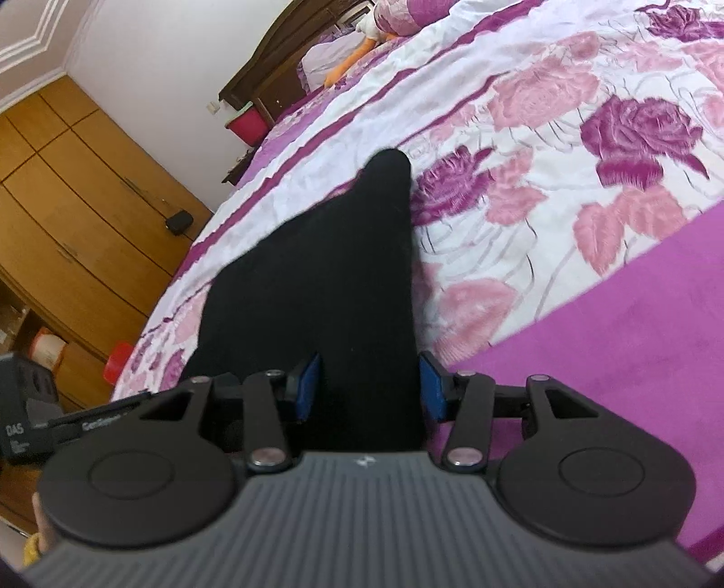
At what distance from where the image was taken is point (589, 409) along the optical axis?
6.7cm

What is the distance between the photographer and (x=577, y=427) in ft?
0.19

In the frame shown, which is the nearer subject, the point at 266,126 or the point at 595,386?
the point at 595,386

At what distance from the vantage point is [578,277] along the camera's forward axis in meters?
0.13

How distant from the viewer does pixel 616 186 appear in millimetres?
139

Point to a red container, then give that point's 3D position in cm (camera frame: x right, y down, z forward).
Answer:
(117, 362), at (-142.1, 46.7, 149.3)

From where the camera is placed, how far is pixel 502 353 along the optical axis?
146 millimetres

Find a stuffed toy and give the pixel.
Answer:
(362,49)

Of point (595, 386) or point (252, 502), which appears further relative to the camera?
point (595, 386)

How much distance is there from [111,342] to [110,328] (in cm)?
9.1

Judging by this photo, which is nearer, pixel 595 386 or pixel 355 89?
pixel 595 386

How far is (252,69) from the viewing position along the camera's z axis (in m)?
1.82

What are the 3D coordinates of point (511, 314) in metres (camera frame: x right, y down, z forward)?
(0.070, 0.016, 0.153)

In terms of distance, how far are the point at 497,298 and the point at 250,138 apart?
2.24m

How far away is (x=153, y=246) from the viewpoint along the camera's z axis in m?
2.12

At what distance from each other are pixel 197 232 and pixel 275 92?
1301 millimetres

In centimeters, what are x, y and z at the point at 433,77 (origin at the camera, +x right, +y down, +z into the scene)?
(9.1, -28.1, 40.1)

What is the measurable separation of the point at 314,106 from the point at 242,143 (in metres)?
1.18

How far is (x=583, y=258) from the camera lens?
137 millimetres

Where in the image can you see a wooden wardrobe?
(68, 204)
